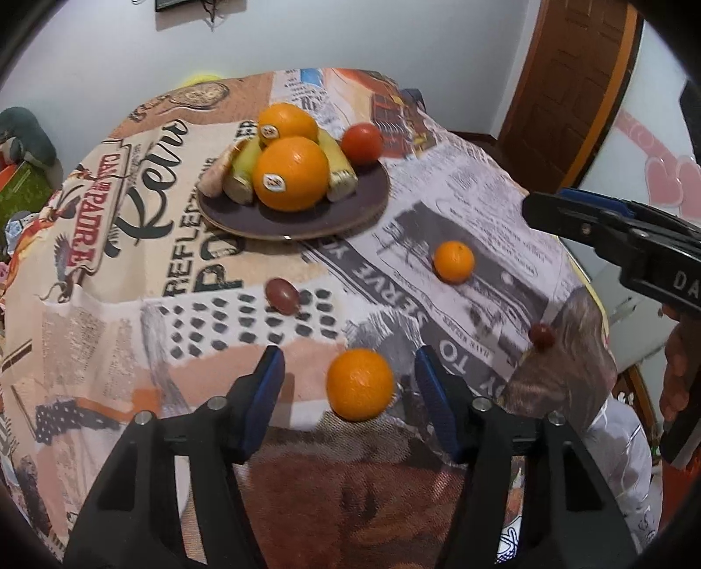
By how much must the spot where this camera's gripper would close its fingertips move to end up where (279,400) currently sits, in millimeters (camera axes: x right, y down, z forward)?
(-40, 31, 6)

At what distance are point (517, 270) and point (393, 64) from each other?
1.50 meters

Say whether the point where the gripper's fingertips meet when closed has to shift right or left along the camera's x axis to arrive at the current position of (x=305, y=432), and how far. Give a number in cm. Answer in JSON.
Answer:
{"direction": "left", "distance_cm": 2.4}

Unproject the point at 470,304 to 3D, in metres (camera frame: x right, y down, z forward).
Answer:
(0.096, 0.018, 0.200)

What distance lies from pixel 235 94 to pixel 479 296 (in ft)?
1.83

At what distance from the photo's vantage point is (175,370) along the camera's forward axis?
0.454 feet

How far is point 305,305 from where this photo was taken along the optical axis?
0.18 meters

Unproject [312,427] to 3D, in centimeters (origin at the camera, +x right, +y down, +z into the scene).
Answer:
(-2.0, 7.7, 12.7)

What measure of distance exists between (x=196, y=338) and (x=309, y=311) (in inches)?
3.14

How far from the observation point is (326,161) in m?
0.21

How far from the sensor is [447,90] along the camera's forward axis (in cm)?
137.2

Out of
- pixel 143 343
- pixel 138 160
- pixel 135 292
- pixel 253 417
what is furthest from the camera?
pixel 138 160

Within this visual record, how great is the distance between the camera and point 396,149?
1.093 ft

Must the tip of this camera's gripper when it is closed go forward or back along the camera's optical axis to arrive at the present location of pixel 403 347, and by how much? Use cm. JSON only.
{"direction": "forward", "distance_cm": 3.5}

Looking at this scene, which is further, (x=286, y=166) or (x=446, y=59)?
(x=446, y=59)

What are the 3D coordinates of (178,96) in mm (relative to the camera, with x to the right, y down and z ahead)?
(-345, -372, 359)

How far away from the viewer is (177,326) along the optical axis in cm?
16.0

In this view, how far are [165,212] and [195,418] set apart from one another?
23.7cm

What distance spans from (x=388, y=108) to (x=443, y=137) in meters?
0.13

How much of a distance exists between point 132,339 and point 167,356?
0.125 ft

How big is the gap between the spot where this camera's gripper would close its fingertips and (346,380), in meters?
0.01

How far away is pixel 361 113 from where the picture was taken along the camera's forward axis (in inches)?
15.20

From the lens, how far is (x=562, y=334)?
0.636 feet

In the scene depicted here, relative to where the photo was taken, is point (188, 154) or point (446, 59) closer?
point (188, 154)

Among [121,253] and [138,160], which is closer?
[121,253]

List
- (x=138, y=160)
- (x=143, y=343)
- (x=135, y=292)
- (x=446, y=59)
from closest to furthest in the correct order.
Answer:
(x=143, y=343), (x=135, y=292), (x=138, y=160), (x=446, y=59)

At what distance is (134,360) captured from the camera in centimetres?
13.7
